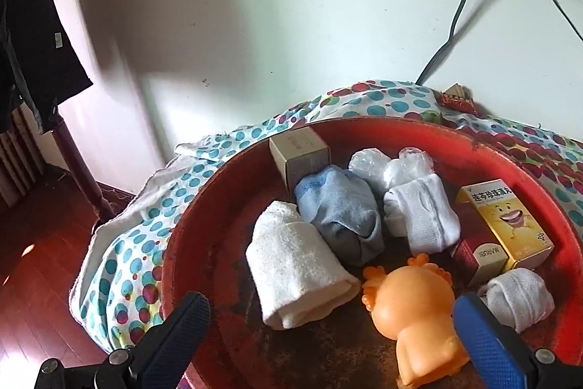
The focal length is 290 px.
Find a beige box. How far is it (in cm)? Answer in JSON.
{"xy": [299, 151], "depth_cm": 24.6}
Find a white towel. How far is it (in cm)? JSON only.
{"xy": [302, 281], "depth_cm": 15.5}
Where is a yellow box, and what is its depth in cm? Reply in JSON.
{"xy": [526, 245], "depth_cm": 18.7}
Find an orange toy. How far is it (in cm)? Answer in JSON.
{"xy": [409, 302], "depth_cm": 14.9}
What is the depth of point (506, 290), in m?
0.150
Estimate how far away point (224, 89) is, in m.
0.556
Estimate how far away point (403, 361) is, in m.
0.134
